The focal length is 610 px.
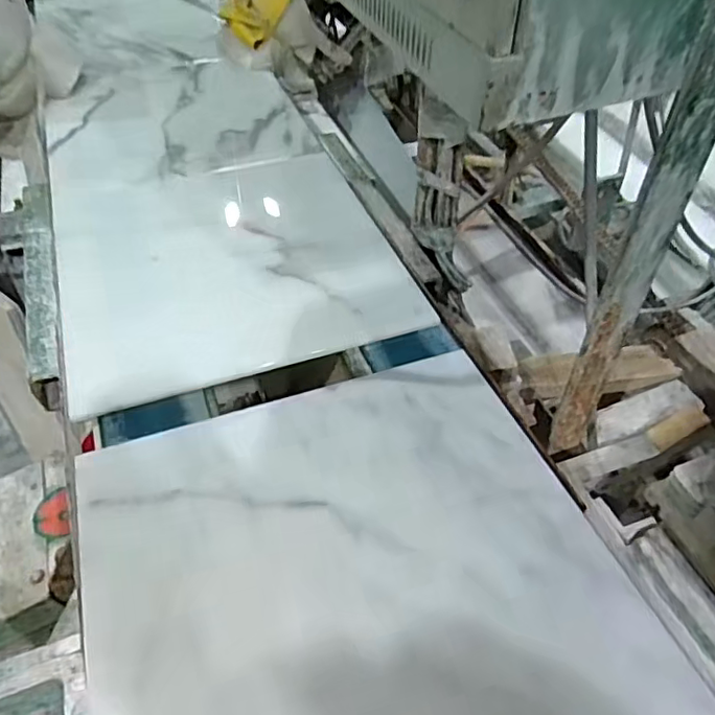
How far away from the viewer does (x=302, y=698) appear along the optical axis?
0.477m

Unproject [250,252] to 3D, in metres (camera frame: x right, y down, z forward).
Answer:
(-0.153, -0.150, 0.873)

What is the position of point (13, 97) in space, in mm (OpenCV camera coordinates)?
(-651, -491, 1153)

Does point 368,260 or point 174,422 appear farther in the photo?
point 368,260

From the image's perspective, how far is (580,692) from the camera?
48.2cm

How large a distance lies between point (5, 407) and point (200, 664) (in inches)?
38.73

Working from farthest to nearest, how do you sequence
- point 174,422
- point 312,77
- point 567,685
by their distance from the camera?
1. point 312,77
2. point 174,422
3. point 567,685

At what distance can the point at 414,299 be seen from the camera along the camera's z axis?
803 millimetres

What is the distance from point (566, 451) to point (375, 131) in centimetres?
89.1

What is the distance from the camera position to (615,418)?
2.914 feet

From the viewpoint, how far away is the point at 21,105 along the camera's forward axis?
1.163m

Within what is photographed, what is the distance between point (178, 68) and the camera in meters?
1.292

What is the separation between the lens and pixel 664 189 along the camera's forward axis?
48.1cm

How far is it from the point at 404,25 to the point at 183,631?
1.655ft

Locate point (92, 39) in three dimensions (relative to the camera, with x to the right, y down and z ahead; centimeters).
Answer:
(-60.5, -72.6, 139.1)

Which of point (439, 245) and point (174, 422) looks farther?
point (439, 245)

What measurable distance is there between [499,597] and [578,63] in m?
0.423

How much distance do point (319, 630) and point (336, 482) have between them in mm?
148

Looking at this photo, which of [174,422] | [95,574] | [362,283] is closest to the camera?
[95,574]

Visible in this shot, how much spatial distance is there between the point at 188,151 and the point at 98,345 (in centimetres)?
47.0

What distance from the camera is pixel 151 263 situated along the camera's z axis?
85.0 centimetres

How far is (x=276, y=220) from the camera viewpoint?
36.15 inches
